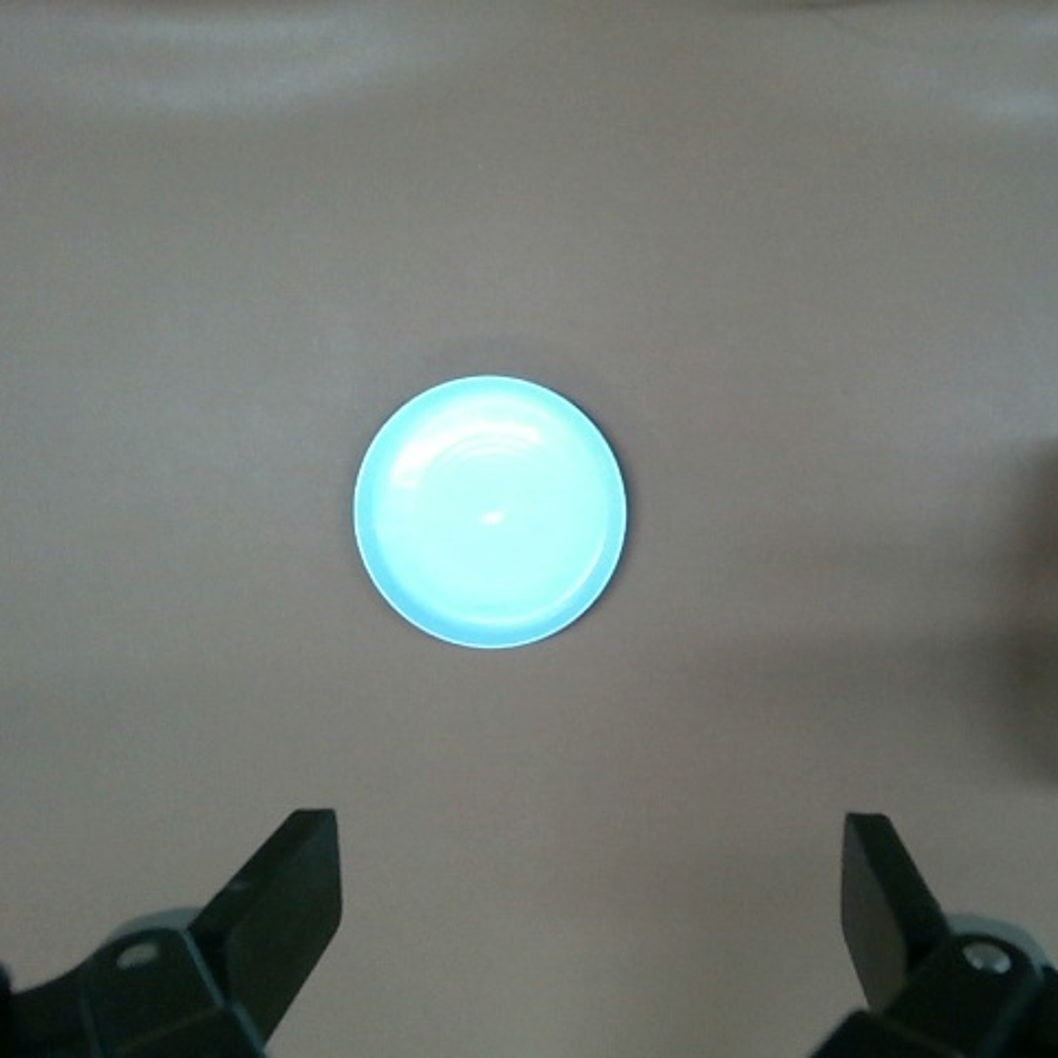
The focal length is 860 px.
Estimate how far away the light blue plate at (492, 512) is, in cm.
58.7
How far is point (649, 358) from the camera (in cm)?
59.5
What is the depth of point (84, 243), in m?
0.587
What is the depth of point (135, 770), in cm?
61.3
